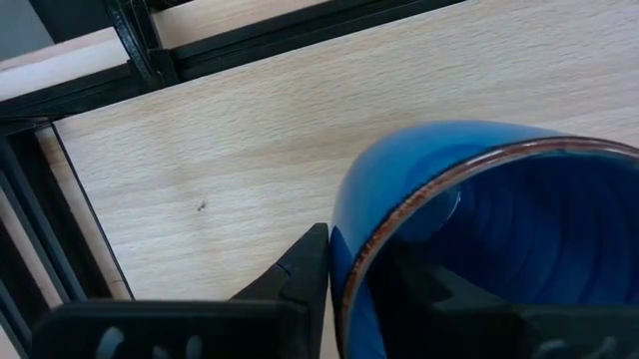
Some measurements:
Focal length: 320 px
* **camera-to-spot at pixel (266, 74) distance (centimeters):** 16
* **farther from camera (the spot at pixel (308, 95) vs the spot at pixel (520, 148)):** spot at pixel (308, 95)
* **camera distance difference the spot at pixel (454, 28) vs the spot at pixel (622, 245) (centimeters):** 5
